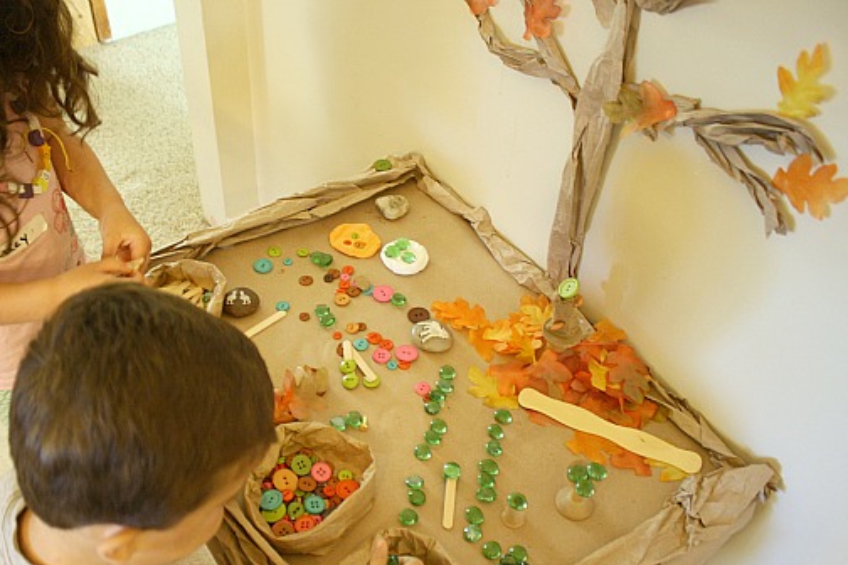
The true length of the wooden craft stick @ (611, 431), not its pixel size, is 0.20 meters.
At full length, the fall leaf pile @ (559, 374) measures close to 0.33 meters.
